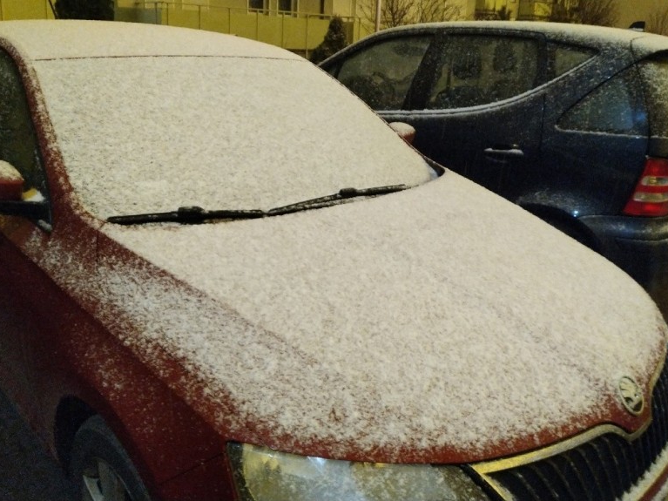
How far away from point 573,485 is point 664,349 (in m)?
0.67

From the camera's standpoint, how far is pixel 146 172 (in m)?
1.98

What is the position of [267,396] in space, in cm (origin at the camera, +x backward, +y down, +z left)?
(-133, 30, 14)

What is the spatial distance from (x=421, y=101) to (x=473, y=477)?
3.35 metres

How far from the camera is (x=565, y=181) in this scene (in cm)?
349

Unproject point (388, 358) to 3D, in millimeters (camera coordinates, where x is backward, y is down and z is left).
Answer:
(-1431, 243, -123)

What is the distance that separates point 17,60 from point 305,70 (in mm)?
1216

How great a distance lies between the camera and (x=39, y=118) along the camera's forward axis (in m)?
2.00

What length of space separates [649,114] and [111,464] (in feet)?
9.74

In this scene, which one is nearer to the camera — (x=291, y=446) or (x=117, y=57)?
(x=291, y=446)

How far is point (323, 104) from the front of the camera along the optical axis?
2693 millimetres

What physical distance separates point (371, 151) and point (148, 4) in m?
17.9

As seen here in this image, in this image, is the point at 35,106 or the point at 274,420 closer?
the point at 274,420

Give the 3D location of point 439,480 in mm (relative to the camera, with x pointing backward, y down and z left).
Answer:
(-1270, 459, -210)

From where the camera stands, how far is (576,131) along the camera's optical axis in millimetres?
3473

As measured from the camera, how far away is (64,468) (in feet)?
6.51

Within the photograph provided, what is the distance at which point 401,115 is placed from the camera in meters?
4.32

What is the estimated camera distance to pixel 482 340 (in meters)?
1.53

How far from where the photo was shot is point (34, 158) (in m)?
2.02

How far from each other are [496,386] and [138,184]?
1.21 m

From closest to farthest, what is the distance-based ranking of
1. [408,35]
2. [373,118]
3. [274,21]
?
[373,118]
[408,35]
[274,21]

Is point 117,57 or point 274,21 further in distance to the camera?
point 274,21

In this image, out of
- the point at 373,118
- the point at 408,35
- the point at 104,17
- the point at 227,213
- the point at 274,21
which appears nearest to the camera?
the point at 227,213
